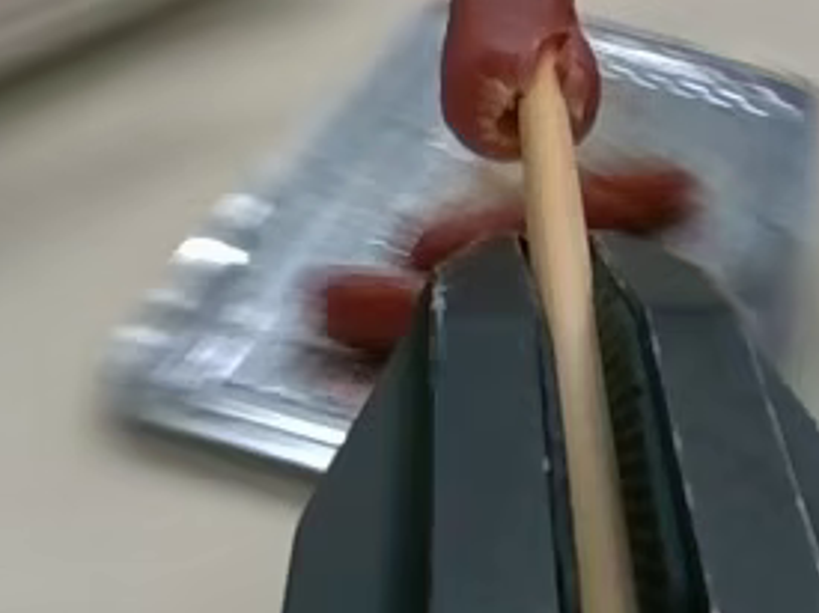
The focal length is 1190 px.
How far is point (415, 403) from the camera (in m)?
0.075
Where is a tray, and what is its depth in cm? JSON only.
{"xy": [221, 358], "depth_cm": 25.8}
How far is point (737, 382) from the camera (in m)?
0.073
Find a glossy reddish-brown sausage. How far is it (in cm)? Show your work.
Position in the image: (367, 305)
Edge pixels: (372, 272), (372, 355)
Span in the image = 355 − 272 = 83 px
True span ≈ 1.8 cm
Distance = focal length × true span / span in the image = 1190 × 1.8 / 83 = 25.8 cm
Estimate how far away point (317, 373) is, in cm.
25.4
